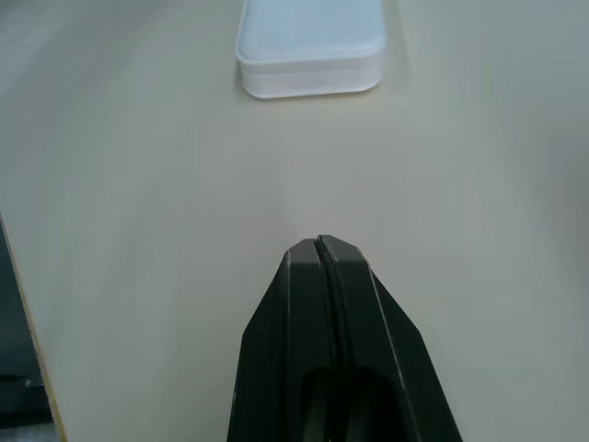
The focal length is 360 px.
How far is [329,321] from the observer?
0.206 ft

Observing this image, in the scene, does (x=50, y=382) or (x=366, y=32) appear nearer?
(x=50, y=382)

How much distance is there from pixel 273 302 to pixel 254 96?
0.464 feet

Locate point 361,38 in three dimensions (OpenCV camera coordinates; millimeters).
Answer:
(33, -84, 165)

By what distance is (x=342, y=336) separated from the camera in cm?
5.9

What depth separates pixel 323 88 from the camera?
0.178 metres

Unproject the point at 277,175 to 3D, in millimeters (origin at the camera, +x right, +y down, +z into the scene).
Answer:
(-5, -20, 156)

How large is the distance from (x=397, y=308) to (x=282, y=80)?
0.139 metres

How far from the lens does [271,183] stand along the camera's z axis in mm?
153

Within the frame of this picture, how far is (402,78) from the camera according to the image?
7.15 inches

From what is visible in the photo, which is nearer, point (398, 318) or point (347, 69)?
point (398, 318)

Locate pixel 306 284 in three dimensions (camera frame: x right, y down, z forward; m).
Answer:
(0.003, 0.012, 0.068)

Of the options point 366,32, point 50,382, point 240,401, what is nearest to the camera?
point 240,401

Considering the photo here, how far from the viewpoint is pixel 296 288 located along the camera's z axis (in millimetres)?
67

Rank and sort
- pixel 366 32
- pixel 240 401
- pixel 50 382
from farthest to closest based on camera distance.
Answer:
1. pixel 366 32
2. pixel 50 382
3. pixel 240 401

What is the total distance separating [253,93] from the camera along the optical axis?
183 mm

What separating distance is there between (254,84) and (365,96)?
5.5 cm

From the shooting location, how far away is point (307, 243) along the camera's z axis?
3.51 inches

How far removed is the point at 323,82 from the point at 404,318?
0.139 meters

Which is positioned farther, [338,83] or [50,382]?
[338,83]

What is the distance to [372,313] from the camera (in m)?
0.063

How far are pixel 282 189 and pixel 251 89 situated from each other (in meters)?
0.063
